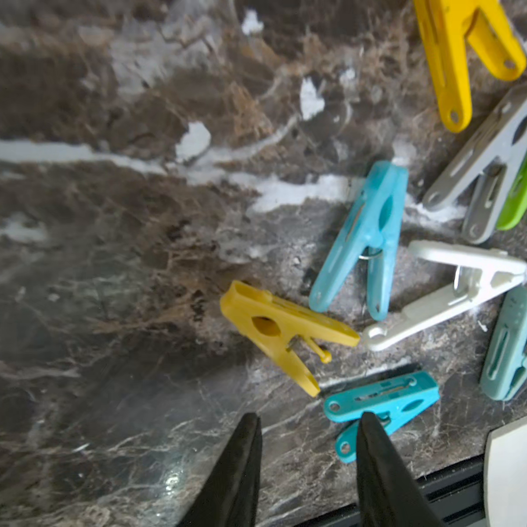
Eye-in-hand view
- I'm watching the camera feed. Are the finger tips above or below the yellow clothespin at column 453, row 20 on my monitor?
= below
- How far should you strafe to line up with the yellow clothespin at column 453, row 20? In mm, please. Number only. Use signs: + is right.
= 44
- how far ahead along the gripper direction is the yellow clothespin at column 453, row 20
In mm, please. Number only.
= 48
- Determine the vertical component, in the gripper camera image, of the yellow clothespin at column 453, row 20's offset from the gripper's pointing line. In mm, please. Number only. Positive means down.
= -109
